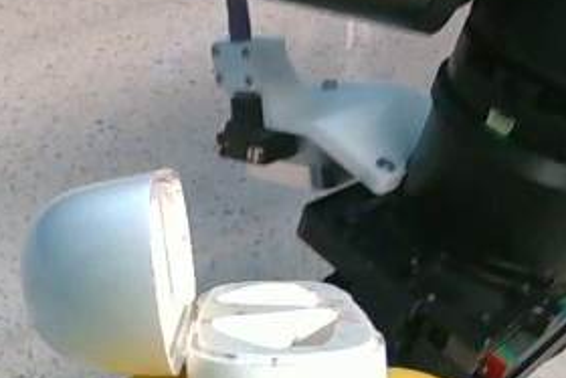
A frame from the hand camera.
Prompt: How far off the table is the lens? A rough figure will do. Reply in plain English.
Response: It's 28 cm up.

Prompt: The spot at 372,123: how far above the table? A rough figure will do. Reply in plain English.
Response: It's 14 cm up.

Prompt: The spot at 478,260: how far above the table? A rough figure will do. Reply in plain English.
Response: It's 14 cm up.

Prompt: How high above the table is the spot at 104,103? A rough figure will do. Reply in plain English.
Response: Its height is 0 cm.

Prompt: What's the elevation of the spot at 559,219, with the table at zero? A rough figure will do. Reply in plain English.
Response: Its height is 16 cm.

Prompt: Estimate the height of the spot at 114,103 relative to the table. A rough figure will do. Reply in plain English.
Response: Its height is 0 cm.

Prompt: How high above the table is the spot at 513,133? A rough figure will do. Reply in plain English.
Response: Its height is 17 cm.

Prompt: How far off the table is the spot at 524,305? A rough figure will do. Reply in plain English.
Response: It's 13 cm up.

